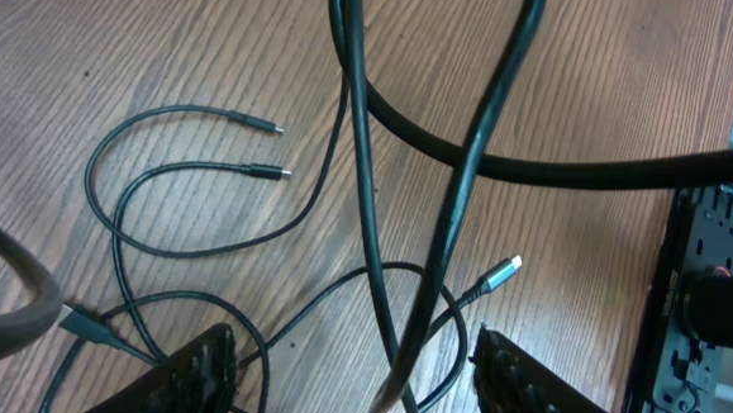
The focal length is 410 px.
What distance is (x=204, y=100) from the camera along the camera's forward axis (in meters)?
0.300

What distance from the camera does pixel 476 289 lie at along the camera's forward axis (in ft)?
1.145

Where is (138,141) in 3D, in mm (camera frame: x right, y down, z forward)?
(-159, -45, 283)

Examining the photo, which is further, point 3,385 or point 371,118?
point 371,118

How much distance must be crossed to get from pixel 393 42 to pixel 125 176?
23.7 centimetres

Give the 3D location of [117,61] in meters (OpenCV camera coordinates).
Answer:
(-0.176, -0.102, 0.285)

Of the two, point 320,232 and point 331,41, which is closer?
point 320,232

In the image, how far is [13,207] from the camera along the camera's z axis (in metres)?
0.255

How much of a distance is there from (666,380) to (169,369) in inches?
17.07

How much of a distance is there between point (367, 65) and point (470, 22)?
0.117 metres

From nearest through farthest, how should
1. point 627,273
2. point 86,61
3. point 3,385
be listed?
1. point 3,385
2. point 86,61
3. point 627,273

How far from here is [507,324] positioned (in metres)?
0.354

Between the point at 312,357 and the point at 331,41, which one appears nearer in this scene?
the point at 312,357

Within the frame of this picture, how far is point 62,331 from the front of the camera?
0.255 m

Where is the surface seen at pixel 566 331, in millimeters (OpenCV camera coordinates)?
(180, 112, 372)

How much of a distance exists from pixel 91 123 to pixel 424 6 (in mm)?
286

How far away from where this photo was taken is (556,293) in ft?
1.226

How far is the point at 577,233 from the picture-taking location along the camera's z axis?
1.279ft

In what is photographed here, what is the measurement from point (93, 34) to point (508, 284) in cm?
37.5

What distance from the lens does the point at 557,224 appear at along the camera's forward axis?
384 millimetres

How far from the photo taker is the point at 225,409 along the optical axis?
0.294 ft

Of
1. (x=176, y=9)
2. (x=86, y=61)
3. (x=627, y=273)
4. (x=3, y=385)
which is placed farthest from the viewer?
(x=627, y=273)

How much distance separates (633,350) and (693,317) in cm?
5.9
